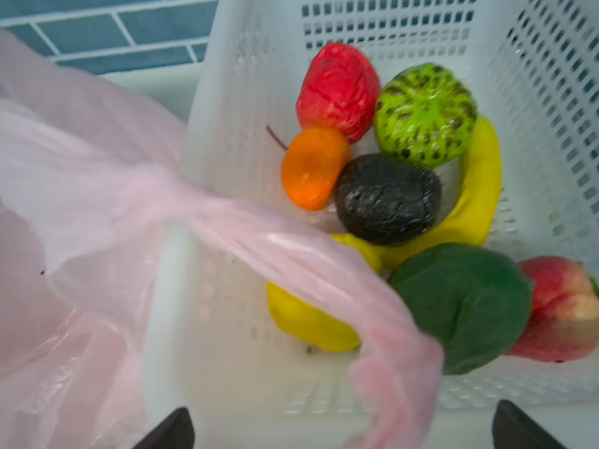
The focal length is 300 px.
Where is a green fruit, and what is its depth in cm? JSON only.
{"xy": [424, 118], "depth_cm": 21.3}
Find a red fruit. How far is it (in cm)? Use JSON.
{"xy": [564, 332], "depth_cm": 16.9}
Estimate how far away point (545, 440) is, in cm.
7.4
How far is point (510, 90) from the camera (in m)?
0.29
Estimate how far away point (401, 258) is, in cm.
21.1
